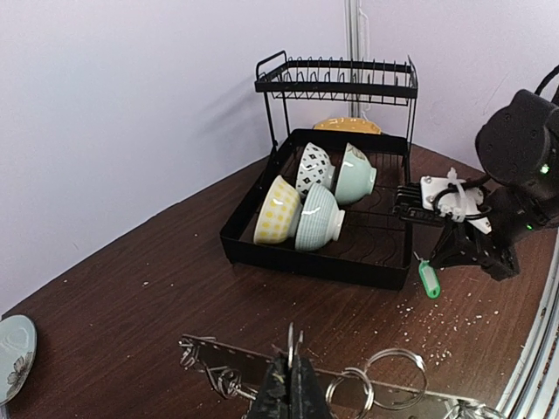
With pixel x growing to the right, is the green-tagged key at [428, 279]'s x-coordinate smaller or larger than the gripper's in the camera image?
larger
Were the green-tagged key at [428, 279] dragged directly toward the gripper, would it drift left or right in this view?
left
